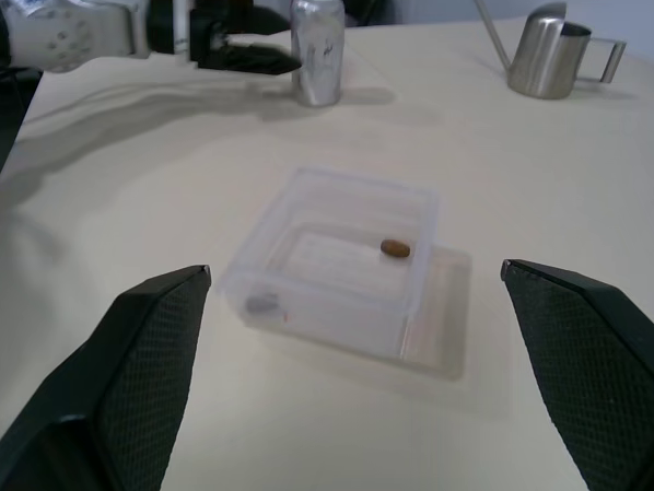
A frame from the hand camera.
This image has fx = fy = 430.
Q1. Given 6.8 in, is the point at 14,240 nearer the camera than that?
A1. no

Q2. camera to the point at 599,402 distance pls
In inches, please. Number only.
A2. 2.7

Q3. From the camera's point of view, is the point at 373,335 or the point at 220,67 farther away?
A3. point at 220,67

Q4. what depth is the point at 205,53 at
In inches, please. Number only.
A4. 15.5

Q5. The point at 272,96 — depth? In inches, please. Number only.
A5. 20.0

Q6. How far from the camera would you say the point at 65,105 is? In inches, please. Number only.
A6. 18.5

